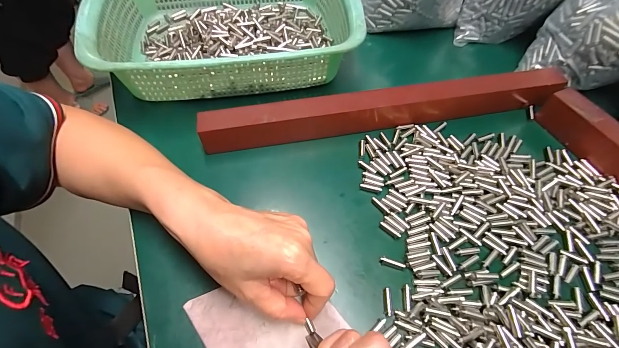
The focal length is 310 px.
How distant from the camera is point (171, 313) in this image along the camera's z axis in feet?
0.793

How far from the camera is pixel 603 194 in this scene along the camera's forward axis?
29.1 centimetres

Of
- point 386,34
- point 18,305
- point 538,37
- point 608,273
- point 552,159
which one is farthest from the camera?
point 386,34

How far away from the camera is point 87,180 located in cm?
25.5

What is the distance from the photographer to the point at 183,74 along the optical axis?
0.315 metres

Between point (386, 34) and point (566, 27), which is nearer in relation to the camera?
point (566, 27)

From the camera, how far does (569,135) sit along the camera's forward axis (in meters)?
0.328

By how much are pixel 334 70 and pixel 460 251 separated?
240 millimetres

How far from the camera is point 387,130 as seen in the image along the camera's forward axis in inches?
13.78

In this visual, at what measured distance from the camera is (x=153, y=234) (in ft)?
0.889

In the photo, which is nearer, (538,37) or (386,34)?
(538,37)

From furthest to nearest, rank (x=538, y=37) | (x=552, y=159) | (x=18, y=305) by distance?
(x=538, y=37) > (x=552, y=159) > (x=18, y=305)

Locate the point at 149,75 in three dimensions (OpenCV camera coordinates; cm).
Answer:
(-16.1, -9.9, 31.0)

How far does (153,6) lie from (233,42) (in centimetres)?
16.0

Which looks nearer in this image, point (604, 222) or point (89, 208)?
point (604, 222)

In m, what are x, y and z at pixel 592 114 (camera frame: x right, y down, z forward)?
(0.286, -0.060, 0.310)

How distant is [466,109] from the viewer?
1.140 ft

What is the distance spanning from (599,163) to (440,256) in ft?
0.670

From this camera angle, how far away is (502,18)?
40.0 centimetres

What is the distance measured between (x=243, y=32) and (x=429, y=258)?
1.054 ft

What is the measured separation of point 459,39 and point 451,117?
0.508 feet

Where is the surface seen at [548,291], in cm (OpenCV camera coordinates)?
(19.3, 9.5, 24.7)

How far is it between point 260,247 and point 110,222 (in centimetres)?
82.4
